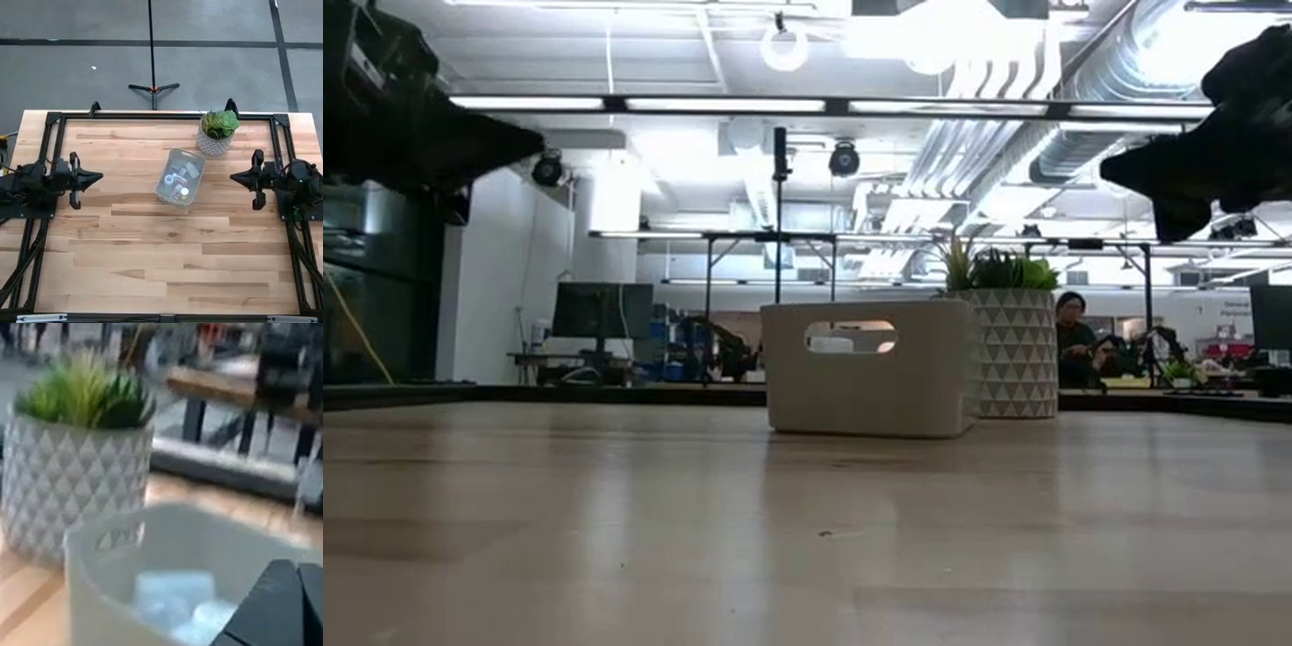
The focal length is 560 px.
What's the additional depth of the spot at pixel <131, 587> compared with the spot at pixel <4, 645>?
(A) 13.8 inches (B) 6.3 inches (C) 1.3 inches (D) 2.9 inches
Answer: D
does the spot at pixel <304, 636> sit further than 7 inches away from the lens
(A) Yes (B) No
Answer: B
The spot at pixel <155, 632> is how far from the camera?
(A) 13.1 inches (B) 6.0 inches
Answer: A
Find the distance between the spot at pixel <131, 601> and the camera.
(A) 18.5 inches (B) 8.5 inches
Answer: A
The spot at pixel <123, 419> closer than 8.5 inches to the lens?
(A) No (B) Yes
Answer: A
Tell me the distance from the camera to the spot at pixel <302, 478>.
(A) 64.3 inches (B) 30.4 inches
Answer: B
